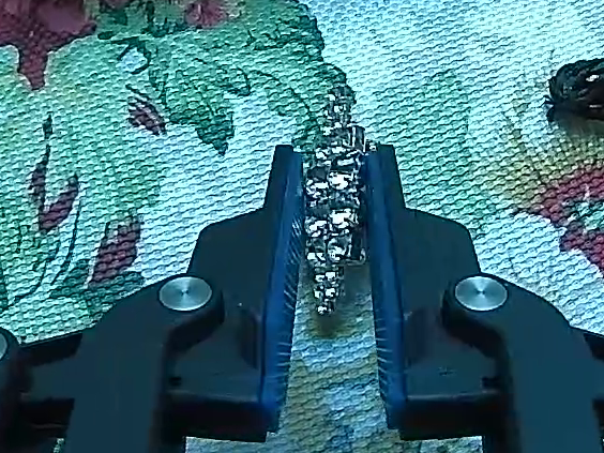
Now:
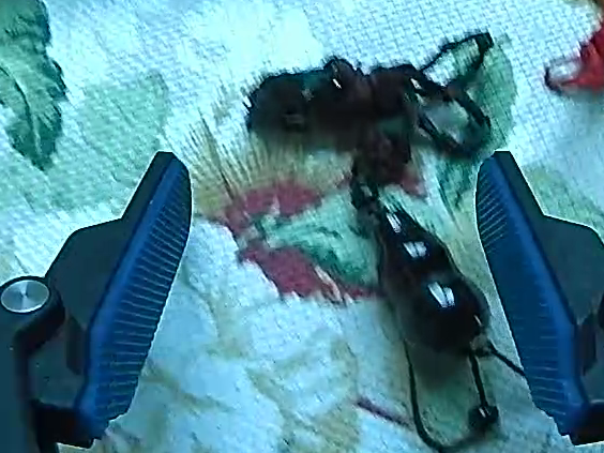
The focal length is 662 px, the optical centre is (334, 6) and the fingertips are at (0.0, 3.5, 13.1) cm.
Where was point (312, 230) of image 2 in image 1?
out of view
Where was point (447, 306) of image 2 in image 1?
out of view
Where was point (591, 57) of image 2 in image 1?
out of view
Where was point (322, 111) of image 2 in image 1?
out of view
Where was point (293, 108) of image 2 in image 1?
[598, 96]
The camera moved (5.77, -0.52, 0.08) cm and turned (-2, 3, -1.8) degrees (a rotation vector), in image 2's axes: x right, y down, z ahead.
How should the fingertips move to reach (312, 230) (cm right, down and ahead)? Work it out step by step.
Same point in image 1: out of view, so can't triangulate
Depth: about 13.0 cm
Right of the camera: about -0.4 cm
Down from the camera: about 4.6 cm
Offset = (right, down, depth) - fingertips = (-0.4, 4.6, 13.0) - (0.0, 3.5, 13.1) = (-0.4, 1.1, -0.1) cm
Between the fingers? maybe
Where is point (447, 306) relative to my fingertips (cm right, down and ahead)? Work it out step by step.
Same point in image 1: out of view, so can't triangulate
Depth: about 11.1 cm
Right of the camera: about 2.1 cm
Down from the camera: about 5.5 cm
Offset = (right, down, depth) - fingertips = (2.1, 5.5, 11.1) - (0.0, 3.5, 13.1) = (2.1, 2.0, -2.0) cm
Between the fingers? maybe
